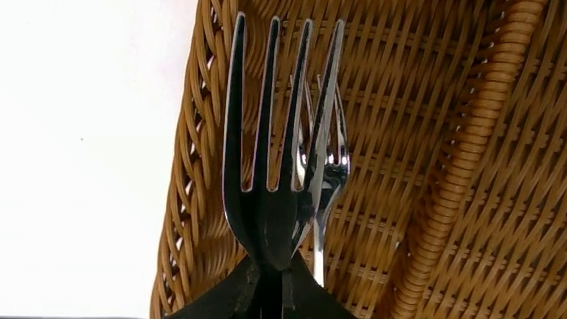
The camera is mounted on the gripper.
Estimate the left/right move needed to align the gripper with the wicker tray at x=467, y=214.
8.8 cm right
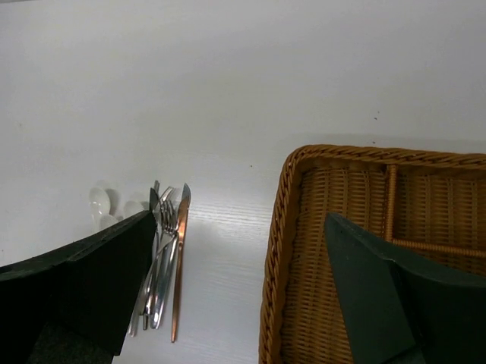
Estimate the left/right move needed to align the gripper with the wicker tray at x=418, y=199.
21.6 cm right
